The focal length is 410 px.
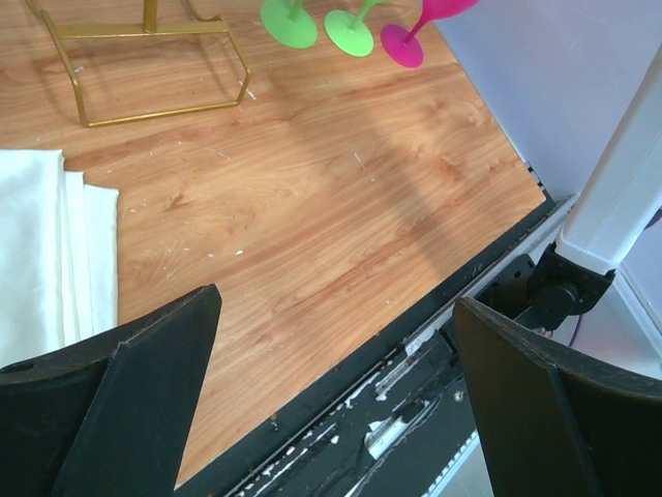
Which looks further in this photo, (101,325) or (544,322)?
(544,322)

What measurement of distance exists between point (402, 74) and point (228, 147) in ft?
0.98

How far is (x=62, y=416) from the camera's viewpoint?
66 millimetres

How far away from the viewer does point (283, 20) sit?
1.609 ft

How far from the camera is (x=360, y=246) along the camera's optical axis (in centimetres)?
43.8

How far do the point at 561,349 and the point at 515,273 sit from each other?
471 millimetres

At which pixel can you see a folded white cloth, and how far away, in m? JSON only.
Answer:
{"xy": [41, 249], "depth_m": 0.281}

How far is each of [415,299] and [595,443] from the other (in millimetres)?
385

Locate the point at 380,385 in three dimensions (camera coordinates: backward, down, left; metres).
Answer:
(-0.397, 0.131, -0.042)

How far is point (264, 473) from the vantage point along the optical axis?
32.4 centimetres

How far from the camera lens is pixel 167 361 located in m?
0.11

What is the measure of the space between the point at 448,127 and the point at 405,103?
7.4cm

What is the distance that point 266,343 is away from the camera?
358 millimetres

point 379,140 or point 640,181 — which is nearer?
point 640,181

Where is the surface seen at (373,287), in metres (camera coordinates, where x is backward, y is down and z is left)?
(-0.429, 0.037, -0.039)

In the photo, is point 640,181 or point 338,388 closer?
point 640,181

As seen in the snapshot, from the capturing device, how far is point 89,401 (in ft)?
0.24

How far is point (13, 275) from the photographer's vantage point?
0.897ft
